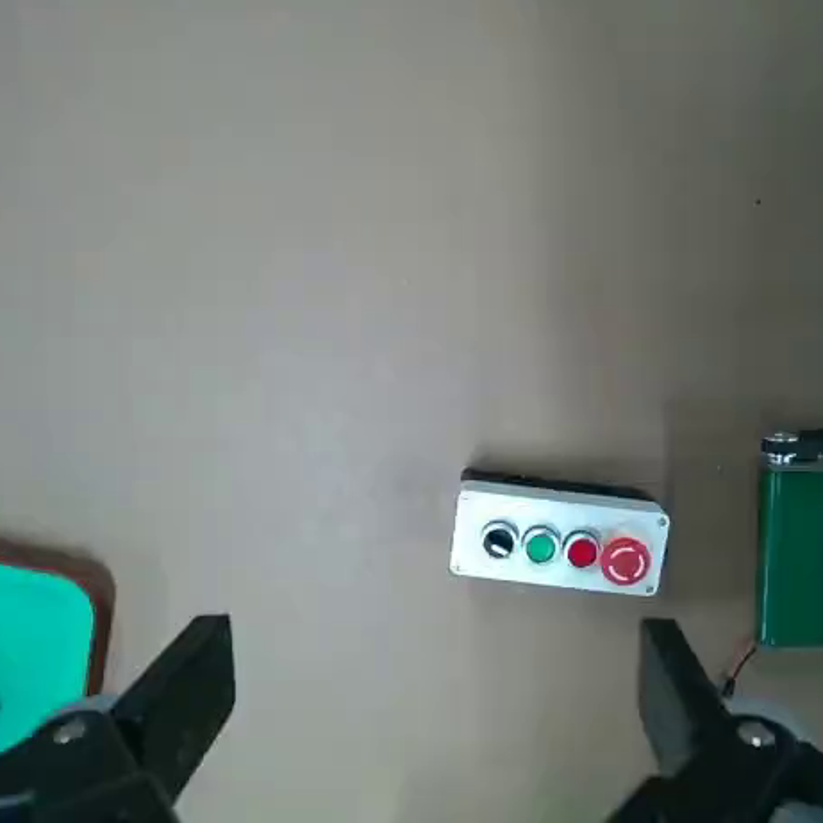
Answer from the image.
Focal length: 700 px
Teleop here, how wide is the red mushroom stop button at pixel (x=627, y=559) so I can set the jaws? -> 1.6 inches
